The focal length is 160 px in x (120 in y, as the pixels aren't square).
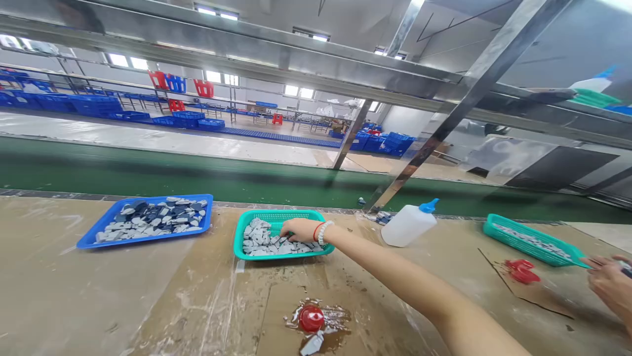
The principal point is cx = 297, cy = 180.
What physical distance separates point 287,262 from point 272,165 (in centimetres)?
52.6

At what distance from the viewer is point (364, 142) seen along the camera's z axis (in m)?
3.876

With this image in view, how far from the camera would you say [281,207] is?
1.700 feet

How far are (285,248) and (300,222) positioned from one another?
0.080m

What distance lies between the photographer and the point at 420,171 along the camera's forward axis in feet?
3.682

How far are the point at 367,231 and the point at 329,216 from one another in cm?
12.3

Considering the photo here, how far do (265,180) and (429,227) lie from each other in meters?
0.561

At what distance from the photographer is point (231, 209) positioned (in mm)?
472

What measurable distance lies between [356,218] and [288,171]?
1.304ft

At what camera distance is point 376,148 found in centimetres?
405.2

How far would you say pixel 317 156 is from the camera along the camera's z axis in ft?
3.554

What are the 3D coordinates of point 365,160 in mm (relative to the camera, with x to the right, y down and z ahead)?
(445, -178, 1035)

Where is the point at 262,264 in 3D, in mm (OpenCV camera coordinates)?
(-76, 234, 334)

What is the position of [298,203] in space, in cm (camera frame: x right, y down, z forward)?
(0.3, 10.5, 55.8)

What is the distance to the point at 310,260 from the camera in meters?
0.364

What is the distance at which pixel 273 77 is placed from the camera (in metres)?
0.509

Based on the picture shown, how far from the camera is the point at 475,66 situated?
28.3 centimetres
